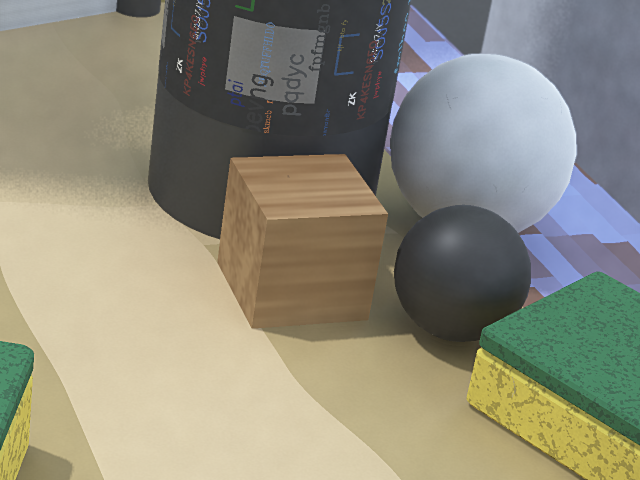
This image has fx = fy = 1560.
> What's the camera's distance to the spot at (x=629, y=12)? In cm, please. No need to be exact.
101
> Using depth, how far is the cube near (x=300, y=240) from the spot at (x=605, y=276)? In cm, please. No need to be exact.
9
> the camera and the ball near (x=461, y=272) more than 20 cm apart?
yep
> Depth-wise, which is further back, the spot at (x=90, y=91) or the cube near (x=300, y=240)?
spot at (x=90, y=91)
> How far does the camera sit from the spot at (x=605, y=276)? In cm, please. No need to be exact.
45
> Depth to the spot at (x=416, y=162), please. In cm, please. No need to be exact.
49
